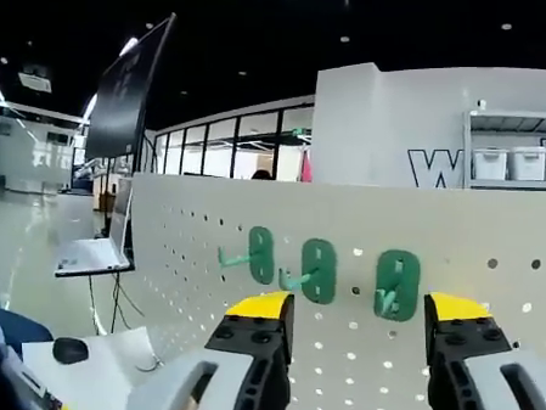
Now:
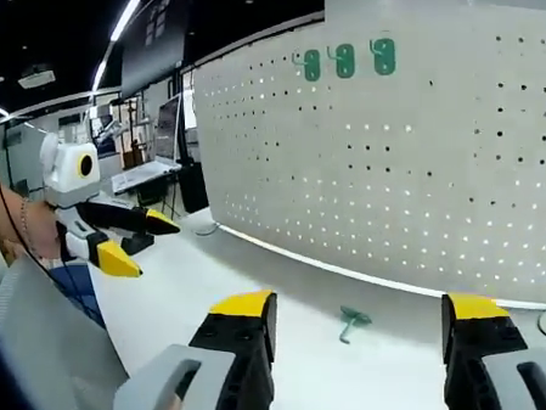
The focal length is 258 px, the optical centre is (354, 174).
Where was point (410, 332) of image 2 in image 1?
out of view
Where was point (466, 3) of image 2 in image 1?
[460, 98]
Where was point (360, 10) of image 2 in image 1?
[351, 99]
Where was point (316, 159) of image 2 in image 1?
hidden
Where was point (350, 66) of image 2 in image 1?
[330, 286]
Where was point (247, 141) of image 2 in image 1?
[181, 308]
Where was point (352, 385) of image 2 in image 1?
out of view
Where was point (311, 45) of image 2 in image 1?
[263, 219]
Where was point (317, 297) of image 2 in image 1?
out of view
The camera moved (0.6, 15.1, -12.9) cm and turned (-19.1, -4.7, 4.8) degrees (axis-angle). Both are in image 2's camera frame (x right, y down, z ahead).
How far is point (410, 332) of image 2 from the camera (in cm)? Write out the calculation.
Same point in image 1: out of view, so can't triangulate
Estimated depth: about 26.6 cm
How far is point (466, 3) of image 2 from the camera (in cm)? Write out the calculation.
Same point in image 1: (460, 98)
Lens distortion: too large to triangulate
Estimated depth: about 207.0 cm
